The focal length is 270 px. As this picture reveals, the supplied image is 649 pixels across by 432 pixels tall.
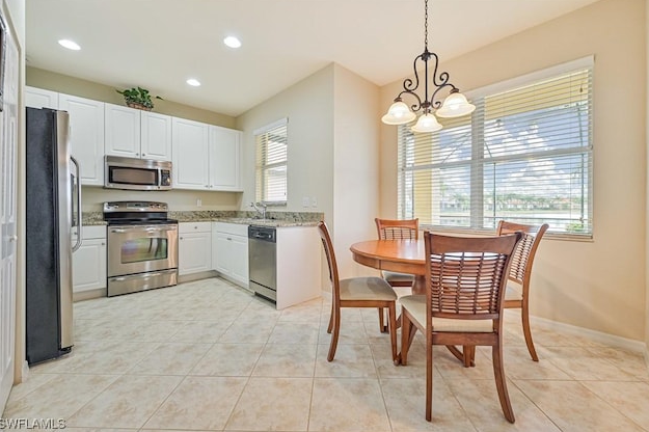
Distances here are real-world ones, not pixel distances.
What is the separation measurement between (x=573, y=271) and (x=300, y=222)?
268 cm

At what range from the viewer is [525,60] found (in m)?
2.52

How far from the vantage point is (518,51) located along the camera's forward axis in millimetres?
2562

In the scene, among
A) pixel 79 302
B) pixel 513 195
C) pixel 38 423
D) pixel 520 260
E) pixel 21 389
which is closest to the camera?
pixel 38 423

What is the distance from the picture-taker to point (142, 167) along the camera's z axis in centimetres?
373

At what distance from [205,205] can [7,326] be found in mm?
3323

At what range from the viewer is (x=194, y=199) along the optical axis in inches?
180

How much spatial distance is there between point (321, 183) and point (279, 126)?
129cm

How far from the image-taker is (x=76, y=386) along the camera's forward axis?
1648mm

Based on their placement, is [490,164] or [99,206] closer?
[490,164]

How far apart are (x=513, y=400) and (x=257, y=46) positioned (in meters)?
3.57

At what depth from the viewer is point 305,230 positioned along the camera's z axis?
10.5 ft

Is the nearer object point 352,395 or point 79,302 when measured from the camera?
point 352,395

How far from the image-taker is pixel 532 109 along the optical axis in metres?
2.51

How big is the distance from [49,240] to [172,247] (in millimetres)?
1939

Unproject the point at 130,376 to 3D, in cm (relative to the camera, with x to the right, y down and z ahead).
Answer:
(-126, 104, 175)

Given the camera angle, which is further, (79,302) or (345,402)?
(79,302)

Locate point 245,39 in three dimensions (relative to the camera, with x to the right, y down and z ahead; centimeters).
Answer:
(-80, -177, 269)

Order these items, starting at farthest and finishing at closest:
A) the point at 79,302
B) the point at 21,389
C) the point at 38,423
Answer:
the point at 79,302 → the point at 21,389 → the point at 38,423

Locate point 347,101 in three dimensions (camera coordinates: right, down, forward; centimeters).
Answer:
(28, -140, 326)

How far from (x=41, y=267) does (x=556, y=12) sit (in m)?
4.51

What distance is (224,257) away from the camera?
3940mm

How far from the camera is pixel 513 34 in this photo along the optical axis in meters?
2.58
